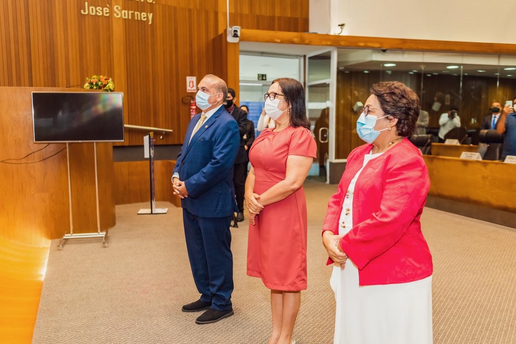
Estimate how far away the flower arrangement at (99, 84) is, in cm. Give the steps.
Opposite edges: (84, 83), (114, 87)
Physical size ≈ 39.0 cm
Size in the image = √((114 − 84)² + (87 − 83)²) = 30 px
Focal length ≈ 440 px
Depth = focal length × physical size ÷ size in the image = 440 × 39.0 ÷ 30 = 572.0 cm
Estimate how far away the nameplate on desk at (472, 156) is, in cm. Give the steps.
Opposite edges: (459, 156), (481, 157)
Physical size ≈ 32.5 cm
Size in the image = √((481 − 459)² + (157 − 156)²) = 22 px
Depth = focal length × physical size ÷ size in the image = 440 × 32.5 ÷ 22 = 650.0 cm
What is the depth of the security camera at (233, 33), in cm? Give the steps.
Opposite edges: (233, 26), (233, 43)
Physical size ≈ 29.9 cm
Size in the image = 43 − 26 = 17 px
Depth = focal length × physical size ÷ size in the image = 440 × 29.9 ÷ 17 = 773.9 cm
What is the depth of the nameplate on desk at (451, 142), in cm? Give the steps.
Opposite edges: (444, 142), (460, 142)
Physical size ≈ 28.4 cm
Size in the image = 460 − 444 = 16 px
Depth = focal length × physical size ÷ size in the image = 440 × 28.4 ÷ 16 = 781.0 cm
